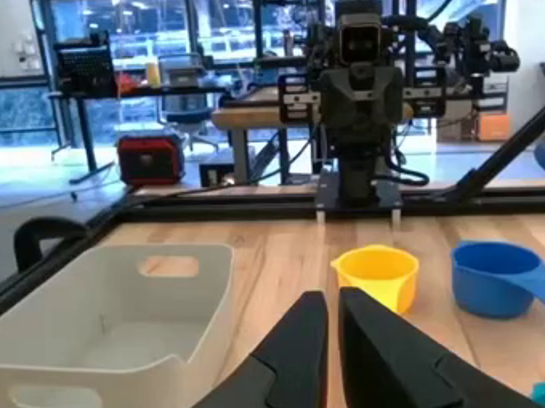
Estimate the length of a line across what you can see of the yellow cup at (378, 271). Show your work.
Real span ≈ 8.0 cm
Opposite edges: (341, 254), (415, 289)
Span in the image = sqrt((415 - 341)^2 + (289 - 254)^2) = 82 px
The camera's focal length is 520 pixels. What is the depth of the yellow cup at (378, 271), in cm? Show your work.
Depth = focal length * real span / span in the image = 520 * 8.0 / 82 = 50.7 cm
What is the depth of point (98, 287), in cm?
48.0
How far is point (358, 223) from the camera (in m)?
0.710
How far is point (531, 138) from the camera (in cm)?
72.8
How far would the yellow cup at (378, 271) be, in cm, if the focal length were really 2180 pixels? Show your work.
Depth = focal length * real span / span in the image = 2180 * 8.0 / 82 = 212.7 cm
